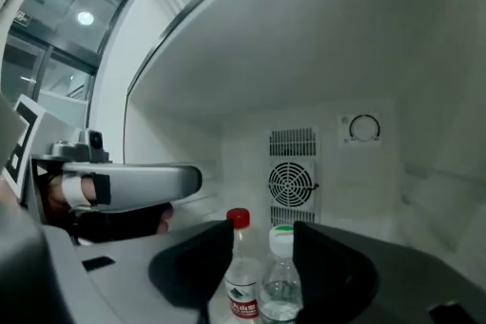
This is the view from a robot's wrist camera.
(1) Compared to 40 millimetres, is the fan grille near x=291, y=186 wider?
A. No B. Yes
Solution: B. Yes
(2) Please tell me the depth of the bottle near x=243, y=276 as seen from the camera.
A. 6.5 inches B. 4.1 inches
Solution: A. 6.5 inches
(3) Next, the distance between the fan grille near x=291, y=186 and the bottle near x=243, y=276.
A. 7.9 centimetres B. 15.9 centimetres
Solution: B. 15.9 centimetres
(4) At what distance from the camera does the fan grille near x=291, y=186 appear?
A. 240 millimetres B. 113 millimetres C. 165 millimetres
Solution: A. 240 millimetres
